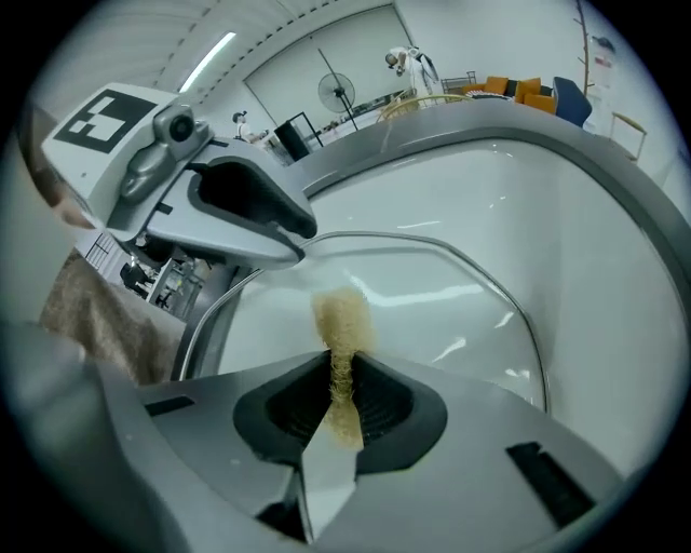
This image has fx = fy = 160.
Q1. distance from camera to the spot at pixel [265, 187]?
1) 2.5 centimetres 2) 10.4 centimetres 3) 5.1 centimetres
A1. 2

Q2. Work out how far the spot at pixel [213, 255] is from the camera's viewpoint.
1) 4.2 centimetres 2) 15.8 centimetres 3) 8.2 centimetres
A2. 3

Q3. Distance to the spot at pixel [452, 166] exceeds distance to the spot at pixel [227, 217] by how much?
1) 4.2 centimetres 2) 6.6 centimetres
A3. 1

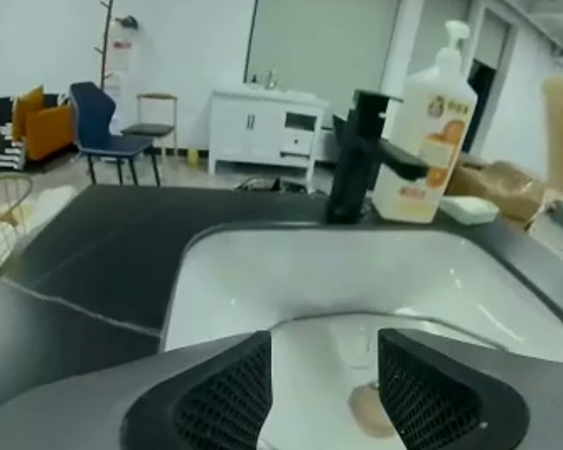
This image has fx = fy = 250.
Q4. distance from camera to the spot at pixel [278, 339]?
1) 136.1 centimetres 2) 67.5 centimetres 3) 16.6 centimetres 4) 33.5 centimetres
A4. 4

Q5. Work out how far the spot at pixel [277, 218] is from the camera's viewpoint.
1) 59.8 centimetres 2) 34.7 centimetres 3) 20.1 centimetres 4) 11.7 centimetres
A5. 2

Q6. Distance to the spot at pixel [258, 85] exceeds distance to the spot at pixel [509, 272] by how much?
1) 425.0 centimetres 2) 220.6 centimetres
A6. 2

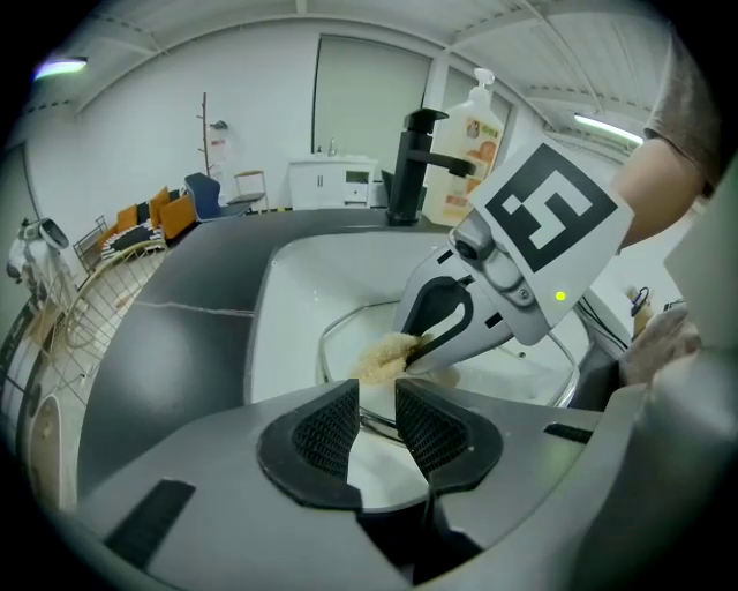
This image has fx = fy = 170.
Q7. distance from camera to the spot at pixel [510, 217]?
1) 15.6 centimetres 2) 4.0 centimetres 3) 30.7 centimetres 4) 7.9 centimetres
A7. 4

Q8. Work out how far the spot at pixel [275, 241] is from the camera's viewpoint.
1) 21.0 centimetres 2) 13.0 centimetres 3) 34.1 centimetres 4) 8.0 centimetres
A8. 1

Q9. Distance to the spot at pixel [309, 226] exceeds distance to the spot at pixel [520, 167] by how much?
1) 18.3 centimetres 2) 10.0 centimetres
A9. 1

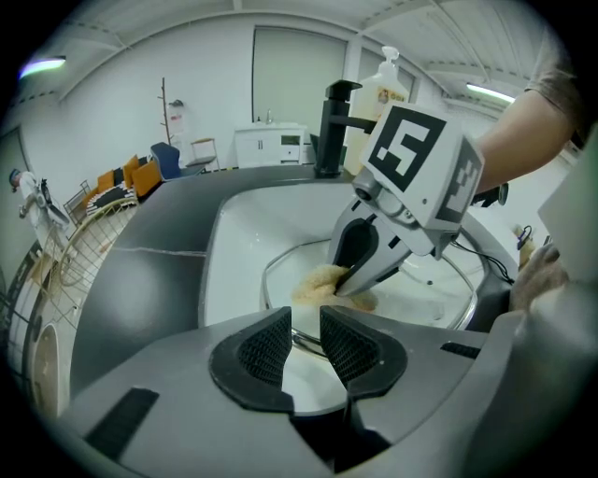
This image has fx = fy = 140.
Q10. distance from camera to the spot at pixel [325, 287]?
1) 14.9 centimetres 2) 21.6 centimetres
A10. 1

Q11. Work out how far the spot at pixel [308, 116] is from the camera's viewpoint.
1) 674.0 centimetres 2) 384.1 centimetres 3) 218.9 centimetres
A11. 3

Q12. Distance to the spot at pixel [206, 163] exceeds distance to the spot at pixel [416, 186] by how much?
1) 293.1 centimetres 2) 148.5 centimetres
A12. 2

